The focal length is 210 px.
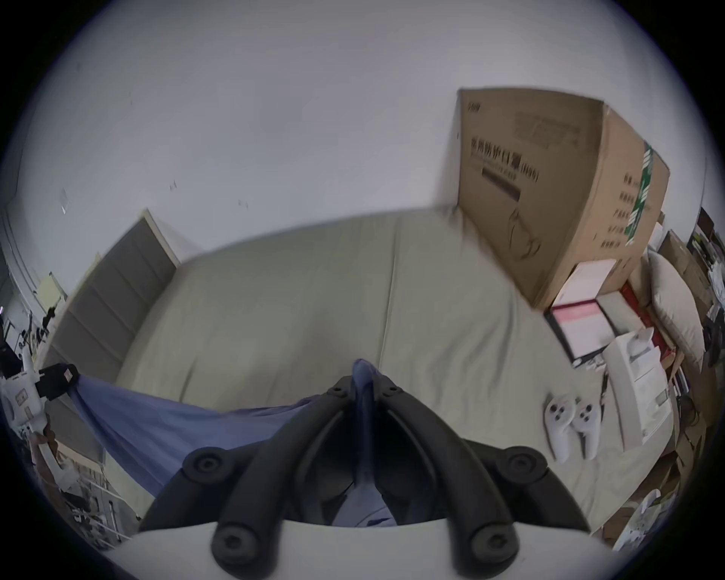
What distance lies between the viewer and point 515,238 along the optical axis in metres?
0.485

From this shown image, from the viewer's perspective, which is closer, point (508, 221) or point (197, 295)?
point (508, 221)

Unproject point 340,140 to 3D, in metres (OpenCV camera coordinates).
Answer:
(-0.080, -0.549, 0.659)

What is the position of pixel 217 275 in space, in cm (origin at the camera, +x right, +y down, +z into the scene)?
(-58.9, -6.3, 74.2)

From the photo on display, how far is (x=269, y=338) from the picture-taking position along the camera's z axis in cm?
49.2

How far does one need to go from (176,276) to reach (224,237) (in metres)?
0.338

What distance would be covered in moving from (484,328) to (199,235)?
49.11 inches

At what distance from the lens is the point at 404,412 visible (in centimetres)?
7.3

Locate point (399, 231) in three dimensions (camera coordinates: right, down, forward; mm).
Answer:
(131, -208, 734)

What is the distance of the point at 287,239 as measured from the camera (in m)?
0.821

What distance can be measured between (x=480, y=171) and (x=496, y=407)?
702 mm

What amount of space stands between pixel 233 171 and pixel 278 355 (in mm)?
755

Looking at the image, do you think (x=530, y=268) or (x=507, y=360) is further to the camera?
(x=530, y=268)

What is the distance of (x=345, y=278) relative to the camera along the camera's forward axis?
0.603 meters

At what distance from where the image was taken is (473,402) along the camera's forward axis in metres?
0.324

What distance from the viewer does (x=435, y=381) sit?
14.51 inches

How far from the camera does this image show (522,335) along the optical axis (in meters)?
0.392

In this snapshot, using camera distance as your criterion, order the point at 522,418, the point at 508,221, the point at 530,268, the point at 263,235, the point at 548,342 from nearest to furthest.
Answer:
the point at 522,418 → the point at 548,342 → the point at 530,268 → the point at 508,221 → the point at 263,235

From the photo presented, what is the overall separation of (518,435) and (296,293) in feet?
2.047

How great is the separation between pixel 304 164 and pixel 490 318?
0.805 m

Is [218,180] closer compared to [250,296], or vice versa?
[250,296]

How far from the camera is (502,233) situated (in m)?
0.551

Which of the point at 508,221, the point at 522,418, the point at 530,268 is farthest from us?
the point at 508,221
